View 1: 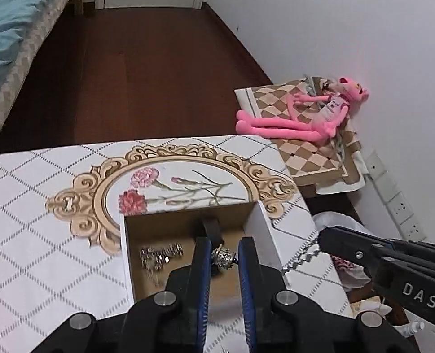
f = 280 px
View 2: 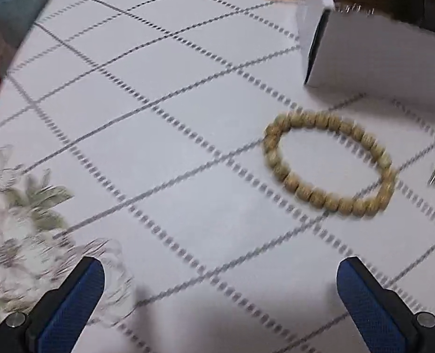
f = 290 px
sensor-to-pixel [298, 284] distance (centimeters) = 14
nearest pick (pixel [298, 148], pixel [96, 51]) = pixel [298, 148]
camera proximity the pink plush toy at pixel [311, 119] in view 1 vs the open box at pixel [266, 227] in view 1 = open box
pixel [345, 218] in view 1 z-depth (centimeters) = 86
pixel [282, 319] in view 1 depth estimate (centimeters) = 7
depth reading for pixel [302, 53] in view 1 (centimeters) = 112
